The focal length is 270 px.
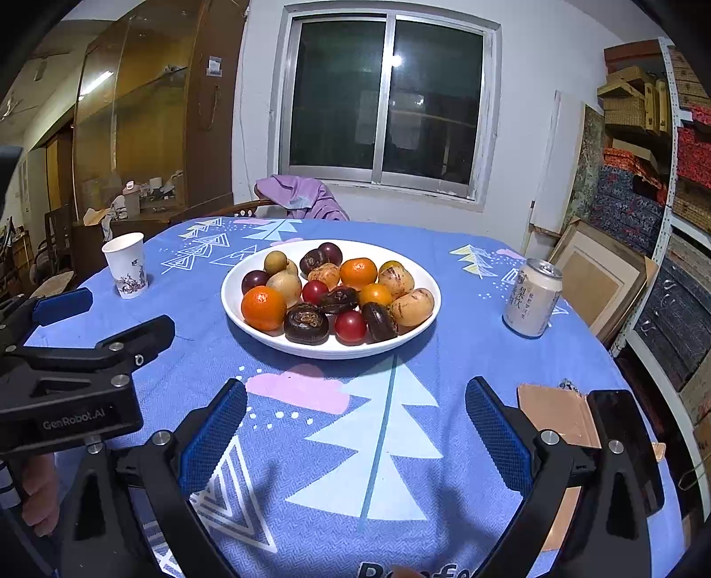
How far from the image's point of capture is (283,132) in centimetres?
128.5

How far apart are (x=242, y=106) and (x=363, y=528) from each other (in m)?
1.67

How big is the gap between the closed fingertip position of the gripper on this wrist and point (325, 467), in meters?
0.09

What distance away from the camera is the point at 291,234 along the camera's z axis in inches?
21.02

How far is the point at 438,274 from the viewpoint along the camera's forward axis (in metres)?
0.44

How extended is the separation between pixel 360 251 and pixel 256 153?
1.24m

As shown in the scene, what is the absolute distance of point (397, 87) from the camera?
110.3 centimetres

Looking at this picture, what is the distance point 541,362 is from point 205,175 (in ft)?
4.74

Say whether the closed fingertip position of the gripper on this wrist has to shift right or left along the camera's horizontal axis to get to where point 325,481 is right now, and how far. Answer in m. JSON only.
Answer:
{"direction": "left", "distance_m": 0.022}

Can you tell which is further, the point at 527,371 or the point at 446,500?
the point at 527,371

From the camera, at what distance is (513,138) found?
40.83 inches

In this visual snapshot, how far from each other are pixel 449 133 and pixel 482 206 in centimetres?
44.0

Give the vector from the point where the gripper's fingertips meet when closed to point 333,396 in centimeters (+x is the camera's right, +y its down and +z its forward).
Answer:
(-2.1, 4.1, 9.0)

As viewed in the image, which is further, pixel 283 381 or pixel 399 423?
pixel 283 381

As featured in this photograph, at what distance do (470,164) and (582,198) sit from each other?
0.69 meters

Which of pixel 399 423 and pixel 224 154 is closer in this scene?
pixel 399 423

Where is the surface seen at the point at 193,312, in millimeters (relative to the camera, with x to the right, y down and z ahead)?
(-204, 11, 297)

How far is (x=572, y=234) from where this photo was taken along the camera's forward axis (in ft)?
3.55

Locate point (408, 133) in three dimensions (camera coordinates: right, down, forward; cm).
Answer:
(27.1, -90.7, 124.0)

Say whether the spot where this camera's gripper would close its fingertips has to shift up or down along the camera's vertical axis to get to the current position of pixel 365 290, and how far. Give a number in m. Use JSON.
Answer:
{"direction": "up", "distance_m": 0.051}

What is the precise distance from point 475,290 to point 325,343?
0.26 metres

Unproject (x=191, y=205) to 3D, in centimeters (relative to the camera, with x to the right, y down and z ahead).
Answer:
(-77.0, -45.7, 104.7)

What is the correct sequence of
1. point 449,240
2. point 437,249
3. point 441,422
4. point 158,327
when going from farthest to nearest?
point 449,240, point 437,249, point 441,422, point 158,327

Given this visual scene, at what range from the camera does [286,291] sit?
11.26 inches

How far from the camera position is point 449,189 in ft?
4.45

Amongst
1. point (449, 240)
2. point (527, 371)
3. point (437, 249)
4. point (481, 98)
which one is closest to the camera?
point (527, 371)

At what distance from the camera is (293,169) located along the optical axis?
1427mm
